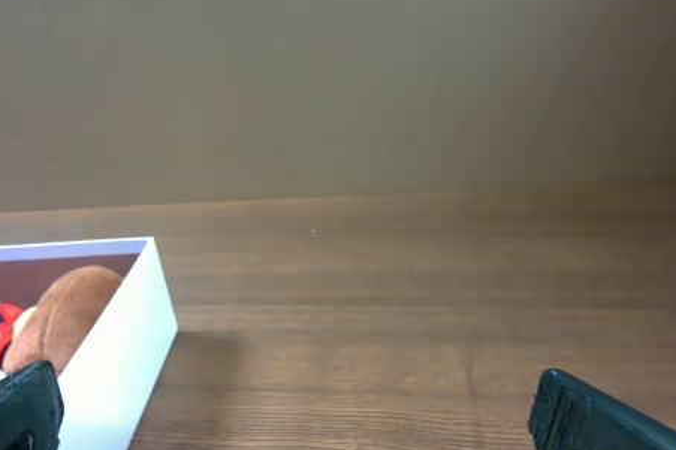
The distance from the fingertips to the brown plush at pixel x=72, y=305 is 10.5 inches.
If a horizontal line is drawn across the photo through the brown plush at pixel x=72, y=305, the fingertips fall below it.
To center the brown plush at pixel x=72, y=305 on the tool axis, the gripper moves 6.0 inches left and 4.6 inches down.
